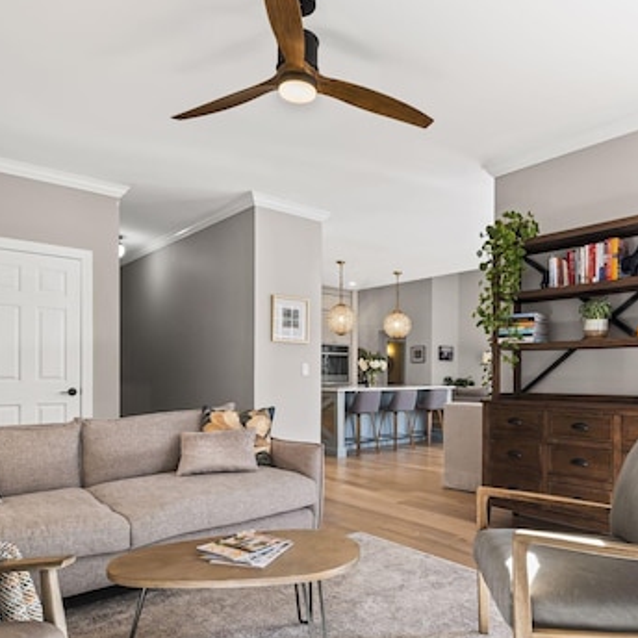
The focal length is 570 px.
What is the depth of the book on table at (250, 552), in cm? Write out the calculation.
Edge pixels: (200, 544), (285, 552)
Actual size ≈ 29.4 cm
Size in the image = √((285 - 200)² + (552 - 544)²) = 85 px
Depth = focal length · actual size / size in the image = 570 · 29.4 / 85 = 197.2 cm
